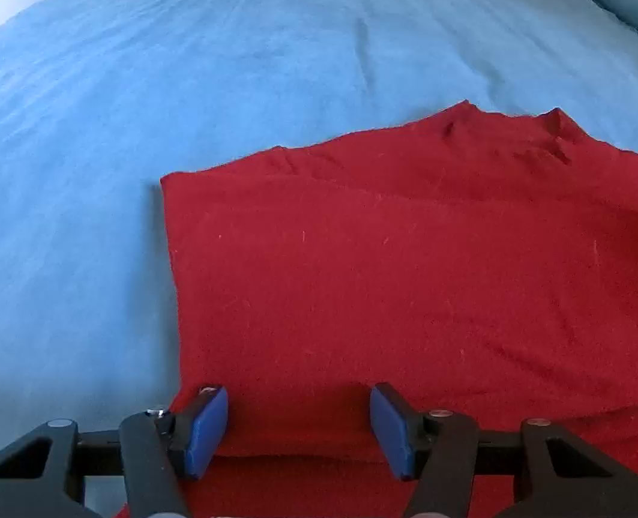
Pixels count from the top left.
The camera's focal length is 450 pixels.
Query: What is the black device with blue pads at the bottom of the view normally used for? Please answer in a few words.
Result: Grasping and holding objects
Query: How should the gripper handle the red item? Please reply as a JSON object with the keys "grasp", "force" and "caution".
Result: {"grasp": "pinch an edge or fold between the fingertips", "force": "gentle but firm enough to prevent slipping", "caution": "move slowly to avoid stretching or bunching the fabric"}
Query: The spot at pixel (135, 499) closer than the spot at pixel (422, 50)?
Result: Yes.
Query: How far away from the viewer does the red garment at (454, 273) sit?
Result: 7.1 inches.
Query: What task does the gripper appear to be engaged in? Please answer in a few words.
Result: Folding or handling fabric
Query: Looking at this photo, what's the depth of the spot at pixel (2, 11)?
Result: 27.9 inches.
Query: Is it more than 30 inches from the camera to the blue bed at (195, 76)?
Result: No.
